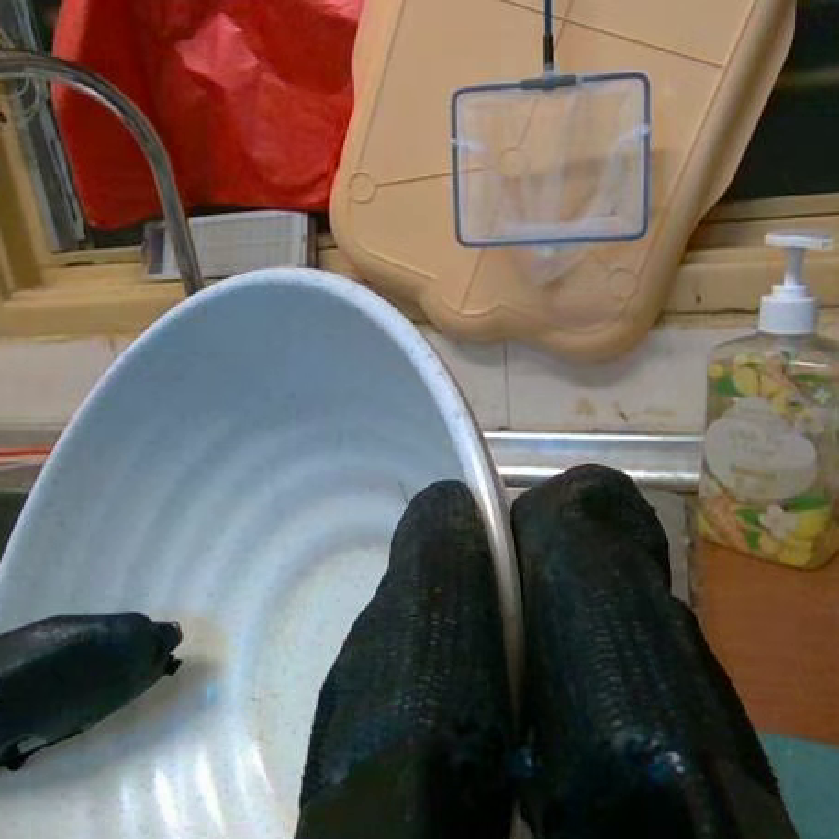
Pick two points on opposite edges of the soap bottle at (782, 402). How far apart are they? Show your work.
Real size ≈ 17.5 cm
Edge pixels: (764, 556), (802, 233)
Size in the image = √((802 - 764)² + (556 - 233)²) = 325 px
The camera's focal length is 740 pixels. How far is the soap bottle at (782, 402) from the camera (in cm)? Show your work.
Depth = focal length · real size / size in the image = 740 · 17.5 / 325 = 39.8 cm
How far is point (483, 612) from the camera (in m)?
0.069
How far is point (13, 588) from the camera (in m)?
0.187
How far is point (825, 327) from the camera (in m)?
0.485
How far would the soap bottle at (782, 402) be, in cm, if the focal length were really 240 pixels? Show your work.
Depth = focal length · real size / size in the image = 240 · 17.5 / 325 = 12.9 cm
